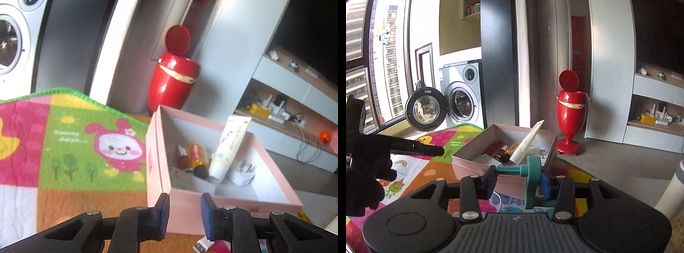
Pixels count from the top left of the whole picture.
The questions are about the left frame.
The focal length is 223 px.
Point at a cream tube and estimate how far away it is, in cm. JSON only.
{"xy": [228, 147], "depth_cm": 34.3}
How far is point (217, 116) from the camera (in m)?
1.783
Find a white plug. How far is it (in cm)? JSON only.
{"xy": [242, 175], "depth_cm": 36.8}
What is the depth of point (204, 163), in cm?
35.5
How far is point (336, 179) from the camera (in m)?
2.244
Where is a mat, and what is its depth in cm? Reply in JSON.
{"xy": [50, 156], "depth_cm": 26.1}
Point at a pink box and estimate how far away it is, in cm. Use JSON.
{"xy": [183, 213], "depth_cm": 22.5}
